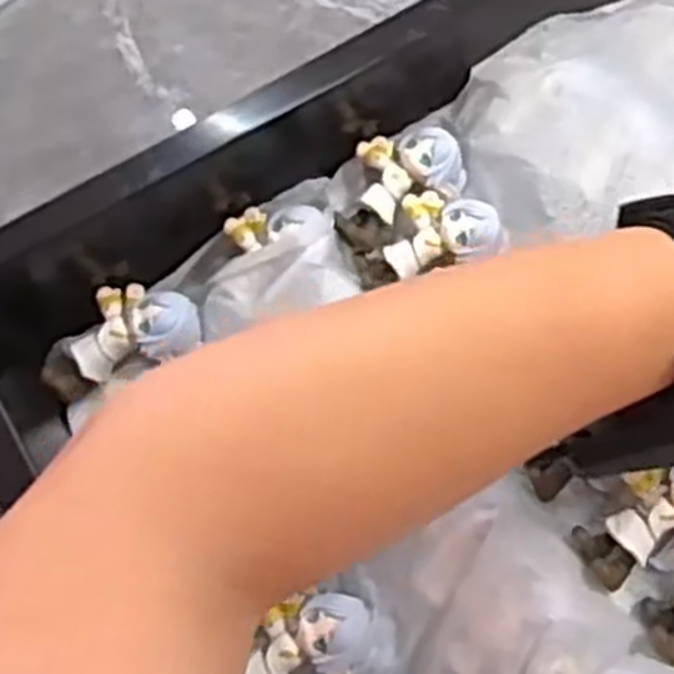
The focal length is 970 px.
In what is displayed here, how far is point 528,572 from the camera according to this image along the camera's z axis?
336mm

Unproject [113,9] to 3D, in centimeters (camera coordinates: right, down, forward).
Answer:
(-11.4, -17.1, 53.1)

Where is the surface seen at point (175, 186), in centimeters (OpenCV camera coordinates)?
(-6.5, -6.2, 41.8)

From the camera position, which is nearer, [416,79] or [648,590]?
[648,590]

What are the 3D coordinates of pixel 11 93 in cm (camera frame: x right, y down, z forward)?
(-16.3, -12.4, 52.6)

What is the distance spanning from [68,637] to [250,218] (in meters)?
0.23

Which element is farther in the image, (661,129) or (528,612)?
(661,129)

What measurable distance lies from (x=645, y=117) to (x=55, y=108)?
0.970 feet

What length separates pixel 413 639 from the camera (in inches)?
14.12

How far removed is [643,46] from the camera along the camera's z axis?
42.4 centimetres

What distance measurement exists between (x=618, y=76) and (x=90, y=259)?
239 millimetres

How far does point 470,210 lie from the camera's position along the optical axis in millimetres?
390

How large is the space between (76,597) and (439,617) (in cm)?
17.0

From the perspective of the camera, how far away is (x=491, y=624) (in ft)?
1.12

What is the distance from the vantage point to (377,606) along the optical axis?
1.195 ft

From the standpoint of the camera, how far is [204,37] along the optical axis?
0.52 metres

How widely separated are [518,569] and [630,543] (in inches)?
1.71

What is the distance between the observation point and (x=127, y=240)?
1.391 feet

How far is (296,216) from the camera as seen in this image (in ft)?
1.31

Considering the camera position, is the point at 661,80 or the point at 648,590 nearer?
the point at 648,590
